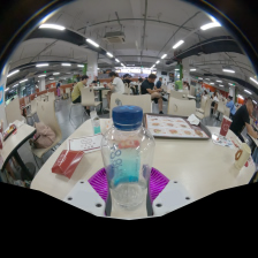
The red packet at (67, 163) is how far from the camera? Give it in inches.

9.8 inches

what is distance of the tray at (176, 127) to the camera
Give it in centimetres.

51.7 centimetres

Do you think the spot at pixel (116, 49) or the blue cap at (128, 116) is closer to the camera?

the blue cap at (128, 116)

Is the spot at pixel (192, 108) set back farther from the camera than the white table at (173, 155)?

yes

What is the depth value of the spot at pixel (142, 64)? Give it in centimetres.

661.2 centimetres

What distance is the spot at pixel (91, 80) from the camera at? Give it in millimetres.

5960 millimetres

